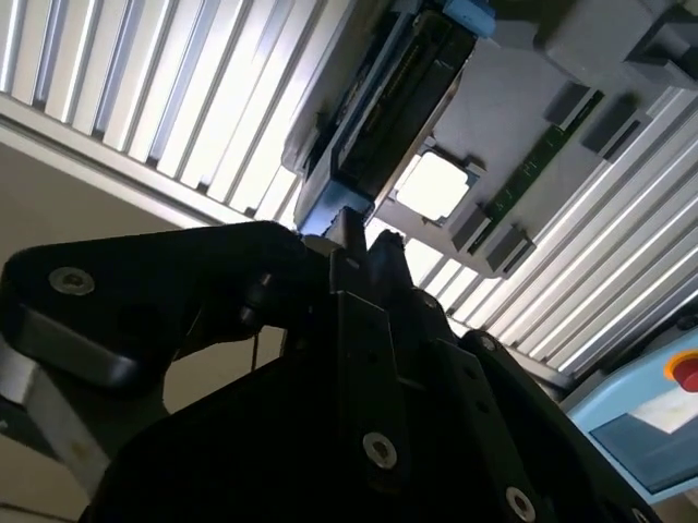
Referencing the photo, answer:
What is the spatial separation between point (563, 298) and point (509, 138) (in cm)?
16.7

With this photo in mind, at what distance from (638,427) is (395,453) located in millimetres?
479

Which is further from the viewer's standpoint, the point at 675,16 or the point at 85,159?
the point at 85,159

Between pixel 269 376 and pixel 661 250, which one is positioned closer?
pixel 269 376

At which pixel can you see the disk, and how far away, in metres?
(393,98), 0.153 metres

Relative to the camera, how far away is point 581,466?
0.08 meters

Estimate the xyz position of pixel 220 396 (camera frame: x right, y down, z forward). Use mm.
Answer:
(-21, 21, 69)

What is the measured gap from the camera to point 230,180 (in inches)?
12.89

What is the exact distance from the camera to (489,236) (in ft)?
1.03

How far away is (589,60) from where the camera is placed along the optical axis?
0.507 feet

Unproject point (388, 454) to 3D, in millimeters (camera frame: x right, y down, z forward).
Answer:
(6, 28, 63)

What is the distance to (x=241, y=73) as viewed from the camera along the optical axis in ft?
0.94

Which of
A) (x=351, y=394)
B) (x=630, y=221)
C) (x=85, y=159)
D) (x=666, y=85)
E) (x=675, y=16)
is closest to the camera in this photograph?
(x=351, y=394)

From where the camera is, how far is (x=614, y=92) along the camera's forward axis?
288 millimetres

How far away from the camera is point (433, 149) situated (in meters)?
0.30

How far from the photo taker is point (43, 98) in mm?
296

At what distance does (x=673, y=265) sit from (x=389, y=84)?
35.3 cm
